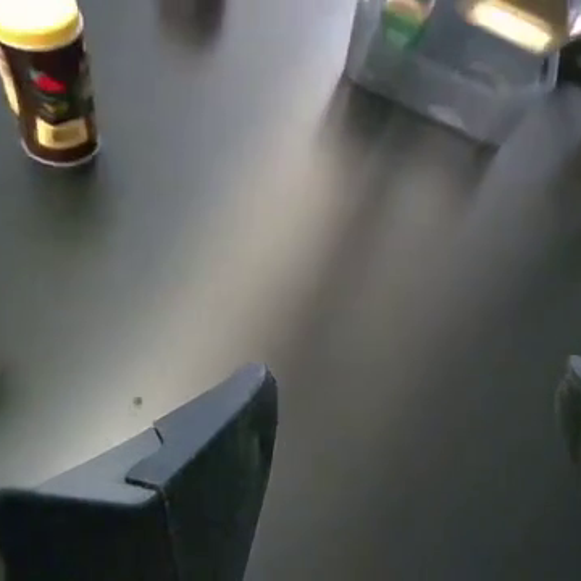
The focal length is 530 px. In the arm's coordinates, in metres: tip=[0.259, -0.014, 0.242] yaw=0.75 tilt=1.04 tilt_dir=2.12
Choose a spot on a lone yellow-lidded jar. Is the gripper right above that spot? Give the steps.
Lone yellow-lidded jar: at (42, 81)
Going straight down, the gripper lands: below the picture
Offset right in the picture ~ -0.181 m
Offset up in the picture ~ 0.259 m
Picture right, in the arm's axes = (cos(yaw), sin(yaw)) = (cos(0.75), sin(0.75)) = (0.732, 0.682)
Picture up, in the arm's axes = (-sin(yaw), cos(yaw)) = (-0.682, 0.732)
Move = offset right * picture right + offset up * picture up = -0.181 * (0.732, 0.682) + 0.259 * (-0.682, 0.732) = (-0.309, 0.066) m
Goal = tip + move = (0.259, -0.014) + (-0.309, 0.066) = (-0.050, 0.052) m
Distance to move = sqrt((-0.309)**2 + 0.066**2) = 0.316 m
Lined up (within 0.02 m)? 0.316 >= 0.02, so no
